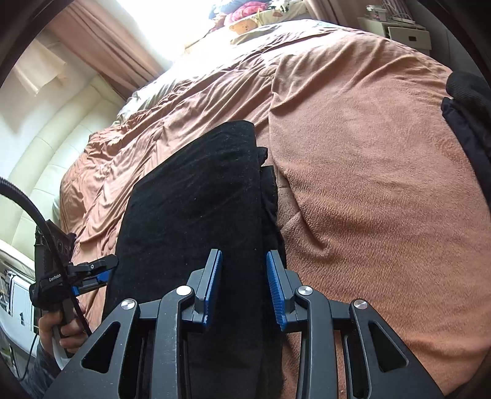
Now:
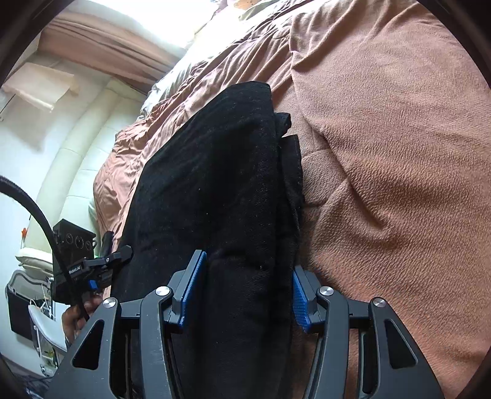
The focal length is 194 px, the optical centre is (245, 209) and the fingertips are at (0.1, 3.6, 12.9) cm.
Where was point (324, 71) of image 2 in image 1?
[297, 118]
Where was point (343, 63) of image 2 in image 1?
[314, 113]
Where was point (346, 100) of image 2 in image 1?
[309, 148]
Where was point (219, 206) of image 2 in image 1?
[209, 216]
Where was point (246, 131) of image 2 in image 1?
[237, 156]
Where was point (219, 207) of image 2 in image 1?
[209, 217]
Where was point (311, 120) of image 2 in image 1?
[278, 163]
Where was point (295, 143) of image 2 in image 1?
[271, 171]
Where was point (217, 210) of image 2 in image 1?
[207, 219]
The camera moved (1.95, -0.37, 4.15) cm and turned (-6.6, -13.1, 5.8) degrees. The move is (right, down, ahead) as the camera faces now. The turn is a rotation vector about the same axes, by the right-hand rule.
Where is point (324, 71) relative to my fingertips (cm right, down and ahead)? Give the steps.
In image 1: (297, 118)
Lens distortion: too large to triangulate
Estimated depth ≈ 17.0 cm
Right of the camera ≈ 9.3 cm
Down from the camera ≈ -16.3 cm
From the fingertips = (right, down, depth) - fingertips = (9.3, -16.3, 17.0) - (0.1, 3.6, 12.9) = (9.2, -19.9, 4.1) cm
Would closing now pinch that exact spot? no
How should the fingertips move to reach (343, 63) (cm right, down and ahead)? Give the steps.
In image 1: (314, 113)
Lens distortion: too large to triangulate
Estimated depth ≈ 15.3 cm
Right of the camera ≈ 11.3 cm
Down from the camera ≈ -16.8 cm
From the fingertips = (right, down, depth) - fingertips = (11.3, -16.8, 15.3) - (0.1, 3.6, 12.9) = (11.2, -20.4, 2.4) cm
Would closing now pinch that exact spot? no
